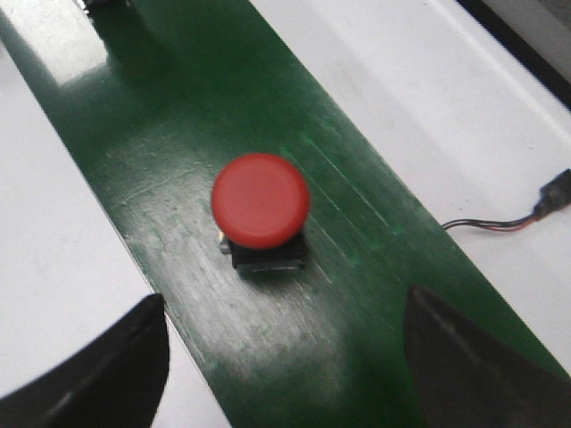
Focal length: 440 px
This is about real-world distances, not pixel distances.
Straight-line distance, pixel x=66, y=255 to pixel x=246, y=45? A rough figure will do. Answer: roughly 19 cm
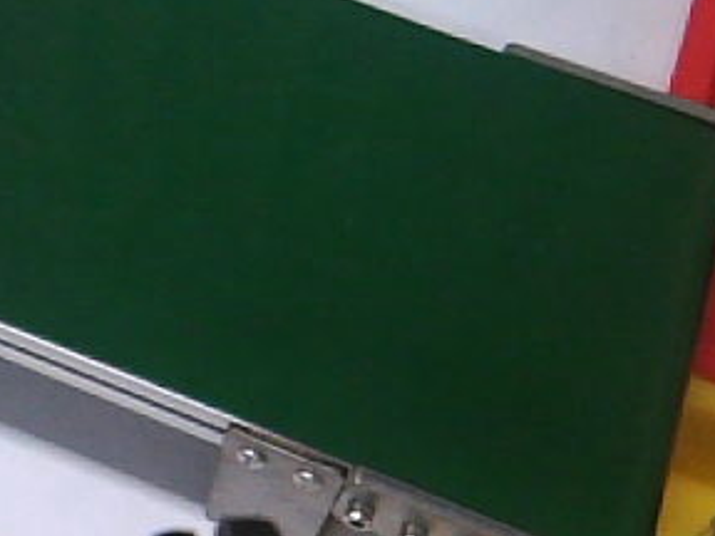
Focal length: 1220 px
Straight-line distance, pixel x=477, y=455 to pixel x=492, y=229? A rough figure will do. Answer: roughly 7 cm
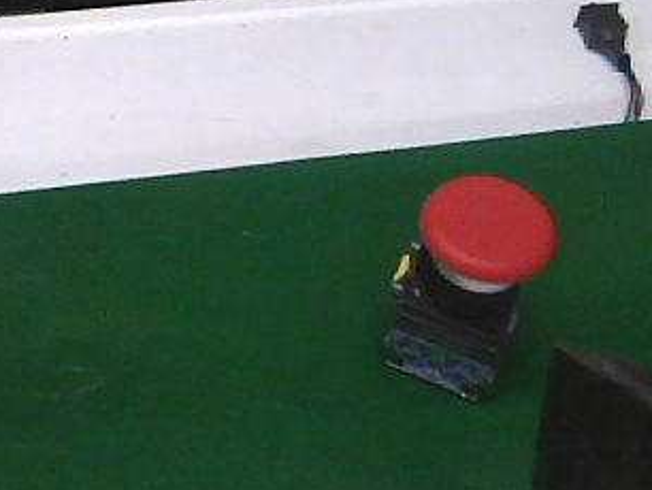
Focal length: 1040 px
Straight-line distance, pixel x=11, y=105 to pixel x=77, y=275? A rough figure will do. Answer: roughly 17 cm
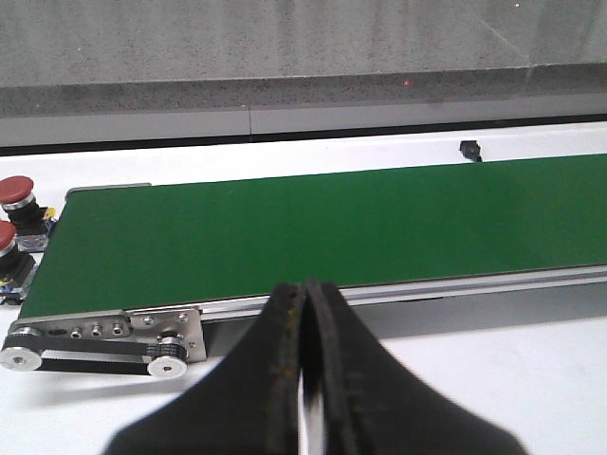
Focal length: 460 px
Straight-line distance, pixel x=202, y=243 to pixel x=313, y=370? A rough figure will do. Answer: roughly 30 cm
